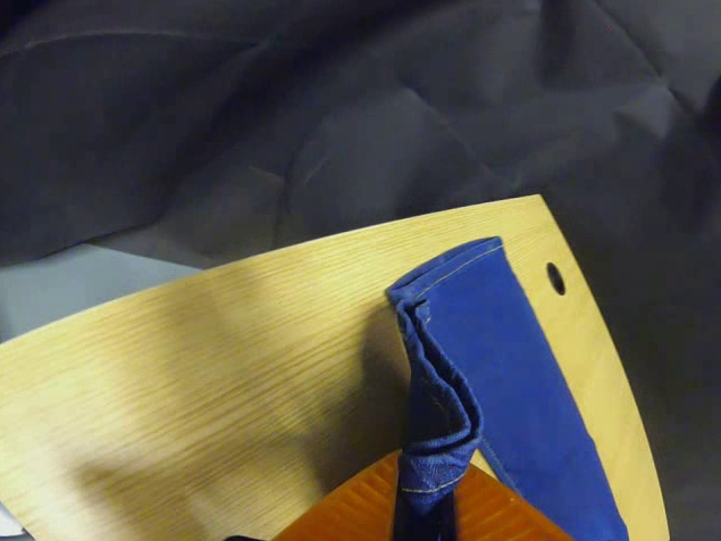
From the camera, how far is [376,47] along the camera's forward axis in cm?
57.3

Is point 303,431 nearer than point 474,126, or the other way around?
point 303,431

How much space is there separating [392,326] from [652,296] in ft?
1.98

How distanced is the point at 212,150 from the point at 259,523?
30.65 inches

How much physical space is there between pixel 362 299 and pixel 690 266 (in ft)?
2.06

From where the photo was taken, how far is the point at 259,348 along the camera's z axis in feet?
0.69

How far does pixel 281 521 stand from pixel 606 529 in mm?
517

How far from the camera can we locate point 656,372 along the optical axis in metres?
0.56

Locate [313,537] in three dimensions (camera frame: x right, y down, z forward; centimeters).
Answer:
(-1.7, 8.1, 7.4)

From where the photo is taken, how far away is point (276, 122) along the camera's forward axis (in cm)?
71.3

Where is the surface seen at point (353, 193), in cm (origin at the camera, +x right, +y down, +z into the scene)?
(-2.1, -21.1, 86.6)

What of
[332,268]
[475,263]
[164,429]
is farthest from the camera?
[475,263]

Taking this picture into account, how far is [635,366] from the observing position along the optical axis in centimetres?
59.6

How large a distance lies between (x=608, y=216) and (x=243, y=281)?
0.67m

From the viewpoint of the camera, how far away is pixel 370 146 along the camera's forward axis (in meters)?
0.76

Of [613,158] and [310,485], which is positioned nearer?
[310,485]

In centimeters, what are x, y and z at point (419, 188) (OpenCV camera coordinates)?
(13.1, -21.9, 81.6)

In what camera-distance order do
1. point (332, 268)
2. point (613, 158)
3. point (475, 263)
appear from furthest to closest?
point (613, 158) > point (475, 263) > point (332, 268)

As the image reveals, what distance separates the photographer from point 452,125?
0.69 m

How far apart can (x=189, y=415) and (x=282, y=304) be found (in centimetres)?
10.1

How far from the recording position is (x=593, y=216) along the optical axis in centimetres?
60.3

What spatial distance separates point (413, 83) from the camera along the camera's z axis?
64.1cm

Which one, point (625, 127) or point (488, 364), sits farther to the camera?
point (625, 127)
